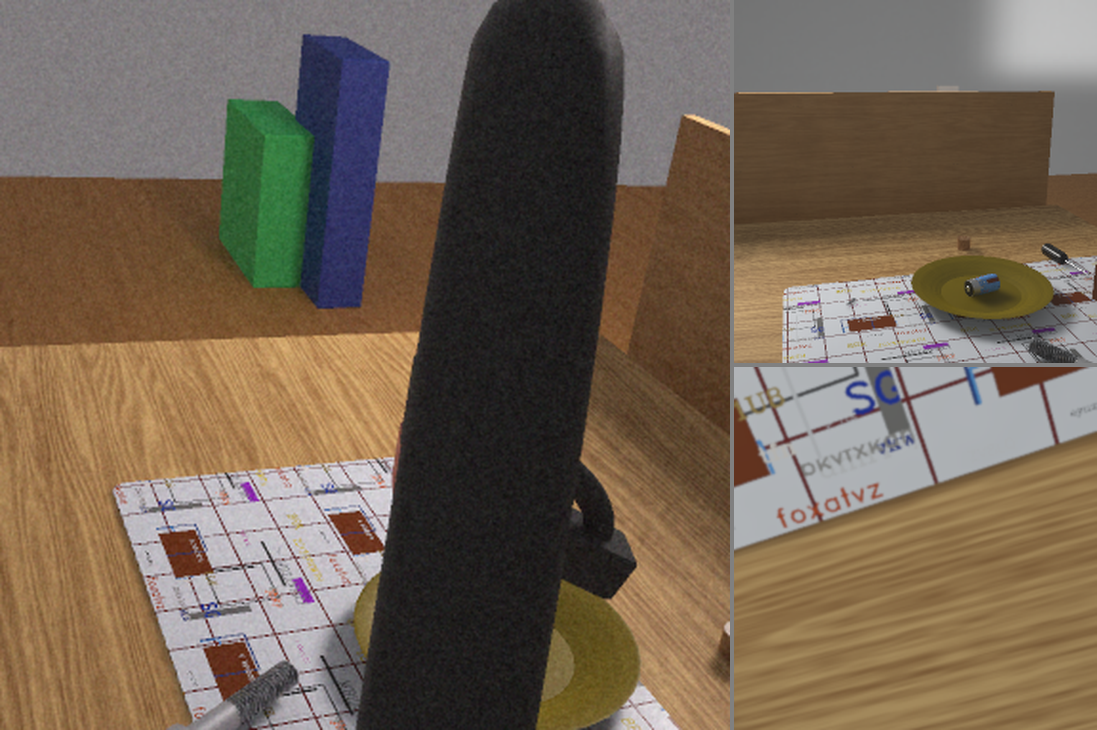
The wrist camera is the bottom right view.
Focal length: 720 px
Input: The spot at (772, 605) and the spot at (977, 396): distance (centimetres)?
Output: Best guess: 11.7 centimetres.
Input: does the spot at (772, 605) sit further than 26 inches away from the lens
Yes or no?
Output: no
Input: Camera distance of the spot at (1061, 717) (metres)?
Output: Around 0.330 metres.
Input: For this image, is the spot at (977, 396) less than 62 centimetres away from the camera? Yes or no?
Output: yes
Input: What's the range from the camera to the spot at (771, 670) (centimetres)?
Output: About 30.7 centimetres from the camera.
